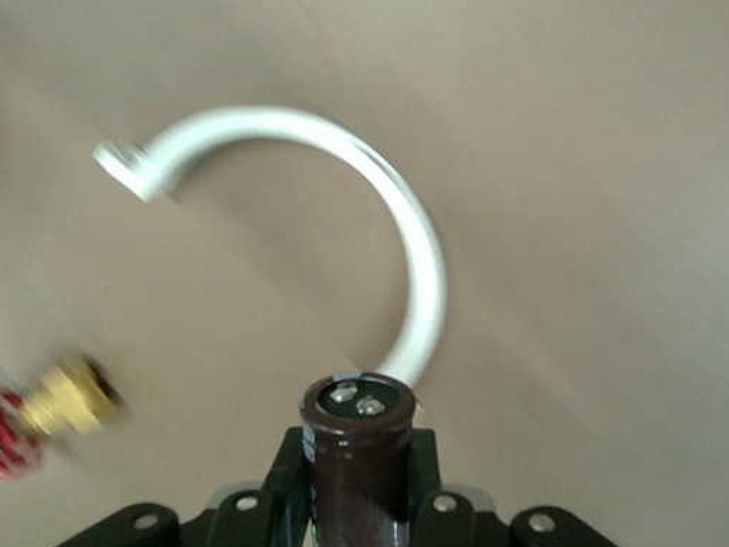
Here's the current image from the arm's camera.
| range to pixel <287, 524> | 12.8 cm. |
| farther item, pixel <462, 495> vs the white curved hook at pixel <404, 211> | The white curved hook at pixel <404, 211>. |
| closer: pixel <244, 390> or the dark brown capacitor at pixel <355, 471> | The dark brown capacitor at pixel <355, 471>. |
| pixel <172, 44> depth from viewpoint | 27.0 cm. |
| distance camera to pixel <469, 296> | 27.2 cm. |
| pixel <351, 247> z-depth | 27.8 cm. |
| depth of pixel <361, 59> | 25.0 cm. |
